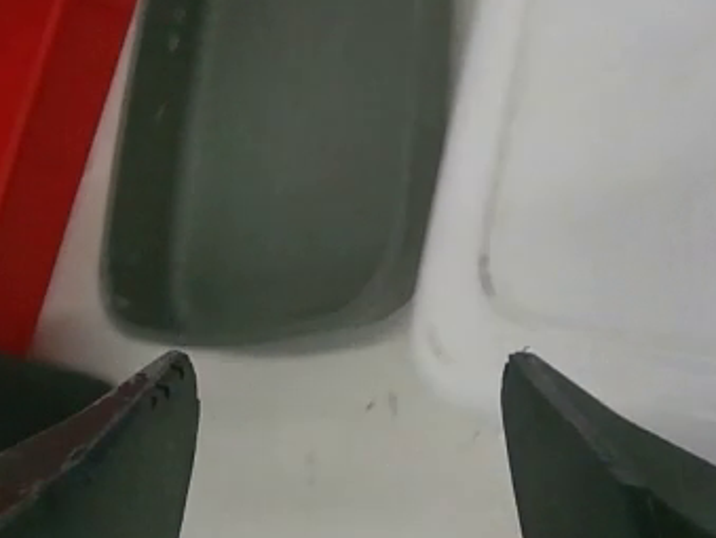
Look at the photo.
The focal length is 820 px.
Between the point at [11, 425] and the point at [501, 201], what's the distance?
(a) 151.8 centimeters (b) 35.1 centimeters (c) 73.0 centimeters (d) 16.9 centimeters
(b) 35.1 centimeters

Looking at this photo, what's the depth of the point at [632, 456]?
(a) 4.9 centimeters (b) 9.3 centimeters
(b) 9.3 centimeters

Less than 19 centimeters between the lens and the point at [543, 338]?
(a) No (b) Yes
(a) No

